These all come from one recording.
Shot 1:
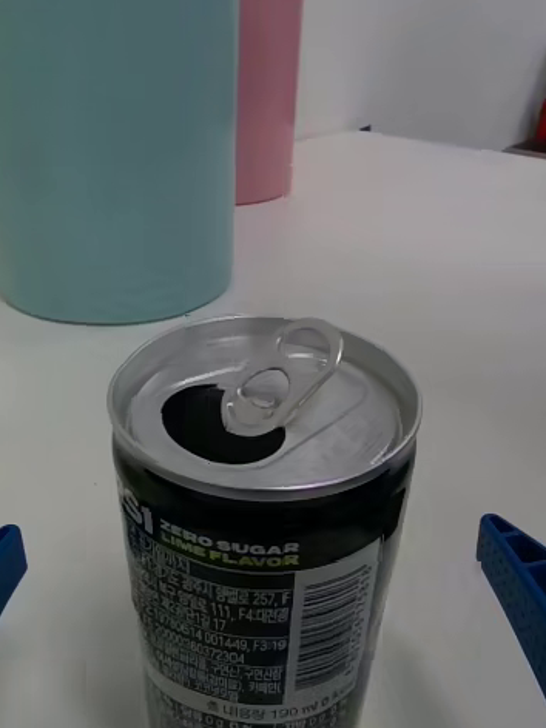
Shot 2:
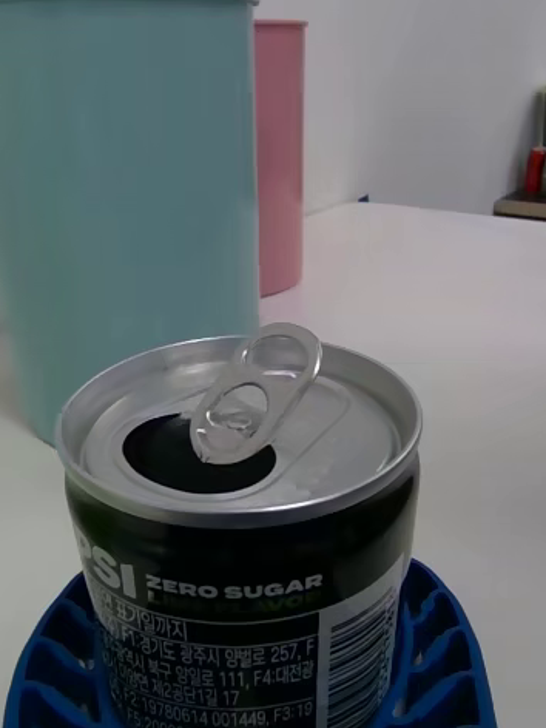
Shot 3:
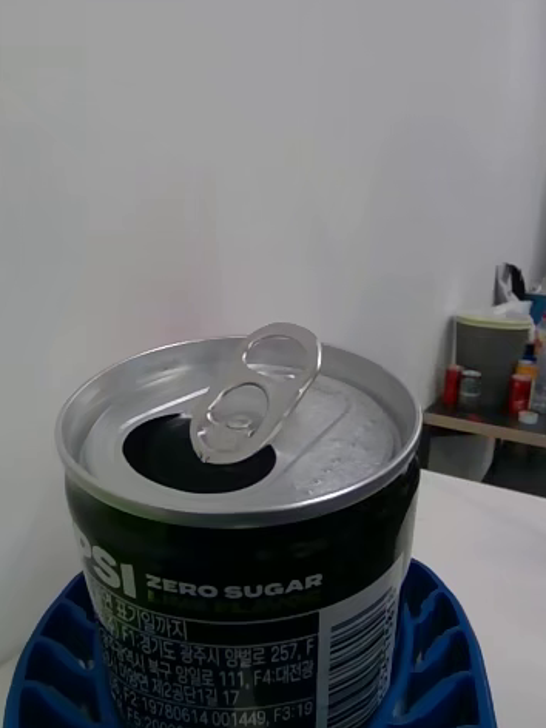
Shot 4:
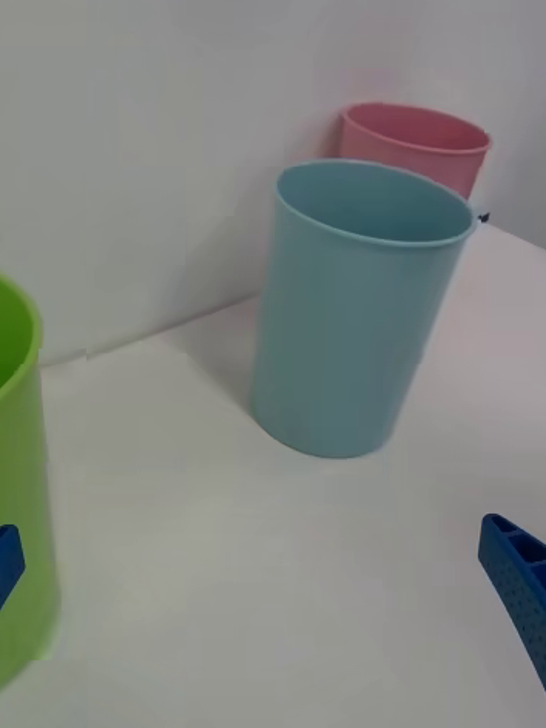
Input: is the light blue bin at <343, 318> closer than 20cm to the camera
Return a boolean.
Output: false
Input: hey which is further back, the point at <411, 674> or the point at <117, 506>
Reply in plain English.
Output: Of the point at <411, 674> and the point at <117, 506>, the more distant from the viewpoint is the point at <117, 506>.
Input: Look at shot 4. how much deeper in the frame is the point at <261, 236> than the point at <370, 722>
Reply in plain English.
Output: Along the optical axis, the point at <261, 236> is offset behind the point at <370, 722> by 34.3cm.
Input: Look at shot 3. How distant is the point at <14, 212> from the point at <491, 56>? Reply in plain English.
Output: A straight line from the point at <491, 56> to the point at <14, 212> would be 164.6cm long.
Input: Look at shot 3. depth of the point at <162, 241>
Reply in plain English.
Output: The distance between the camera and the point at <162, 241> comes out to 59.7cm.
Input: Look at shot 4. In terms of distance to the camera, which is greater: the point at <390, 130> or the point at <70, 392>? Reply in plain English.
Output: Between the point at <390, 130> and the point at <70, 392>, the one lying at greater depth is the point at <390, 130>.
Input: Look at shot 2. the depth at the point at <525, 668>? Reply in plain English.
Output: The point at <525, 668> sits 20.9cm from the camera.
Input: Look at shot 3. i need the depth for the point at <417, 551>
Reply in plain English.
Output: From the lens, the point at <417, 551> is about 70.3cm away.
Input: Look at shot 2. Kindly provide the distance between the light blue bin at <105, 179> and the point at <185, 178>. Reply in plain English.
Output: As the crow flies, the light blue bin at <105, 179> to the point at <185, 178> is 3.7cm.
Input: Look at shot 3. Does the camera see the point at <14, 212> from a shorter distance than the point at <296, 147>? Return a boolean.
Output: true
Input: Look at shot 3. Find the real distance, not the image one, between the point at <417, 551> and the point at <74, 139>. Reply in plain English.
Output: The point at <74, 139> lies at a distance from the point at <417, 551> of about 55.9cm.
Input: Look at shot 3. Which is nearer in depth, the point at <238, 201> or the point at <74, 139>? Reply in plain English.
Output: Looking at the point at <238, 201> and the point at <74, 139>, what sits nearer the lens is the point at <74, 139>.
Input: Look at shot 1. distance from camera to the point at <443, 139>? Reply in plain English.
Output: The camera is separated from the point at <443, 139> by 115.4cm.
